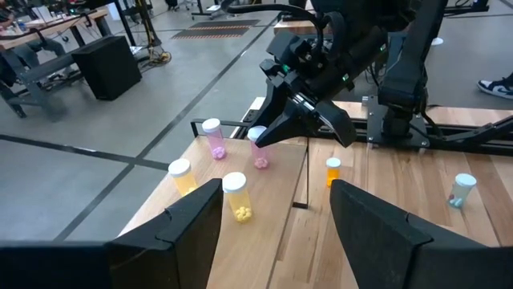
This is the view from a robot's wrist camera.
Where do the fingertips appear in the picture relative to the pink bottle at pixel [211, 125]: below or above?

Below

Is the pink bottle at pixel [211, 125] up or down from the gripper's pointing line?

Down

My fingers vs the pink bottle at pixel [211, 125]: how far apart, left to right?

Left: 3.1in

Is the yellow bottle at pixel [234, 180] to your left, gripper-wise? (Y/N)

Y

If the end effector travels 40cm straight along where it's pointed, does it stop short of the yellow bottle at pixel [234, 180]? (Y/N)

N

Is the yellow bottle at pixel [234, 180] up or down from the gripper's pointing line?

Down

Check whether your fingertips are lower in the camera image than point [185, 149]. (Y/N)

Y

